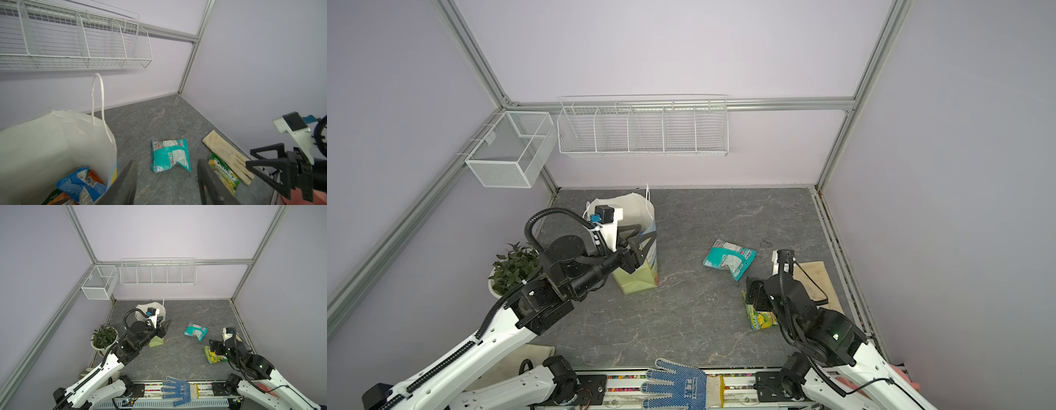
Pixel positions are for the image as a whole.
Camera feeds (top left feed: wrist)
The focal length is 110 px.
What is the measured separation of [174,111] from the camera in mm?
742

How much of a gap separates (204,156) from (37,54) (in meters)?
0.733

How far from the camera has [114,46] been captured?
50.4 cm

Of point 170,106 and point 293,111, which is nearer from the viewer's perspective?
point 293,111

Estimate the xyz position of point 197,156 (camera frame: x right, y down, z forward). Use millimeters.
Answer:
(146, 236, 529)

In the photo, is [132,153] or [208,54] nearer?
[132,153]

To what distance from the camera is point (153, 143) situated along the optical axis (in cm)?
49.8

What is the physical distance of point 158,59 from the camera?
691mm

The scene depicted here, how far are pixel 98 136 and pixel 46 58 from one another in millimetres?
227

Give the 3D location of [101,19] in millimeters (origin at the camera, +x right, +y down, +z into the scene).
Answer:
(-229, -271, 409)

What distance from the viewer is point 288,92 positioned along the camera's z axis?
20.03 inches

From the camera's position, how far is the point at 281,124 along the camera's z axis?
0.254 meters

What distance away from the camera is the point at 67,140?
0.257 metres

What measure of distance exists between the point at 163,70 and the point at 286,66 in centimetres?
60.2

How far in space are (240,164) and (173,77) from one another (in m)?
0.622

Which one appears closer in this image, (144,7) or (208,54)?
(144,7)

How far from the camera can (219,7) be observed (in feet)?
2.162

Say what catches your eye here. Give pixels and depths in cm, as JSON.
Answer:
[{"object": "orange packet", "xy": [94, 175], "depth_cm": 29.3}, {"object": "blue packet", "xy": [77, 184], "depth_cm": 24.8}]
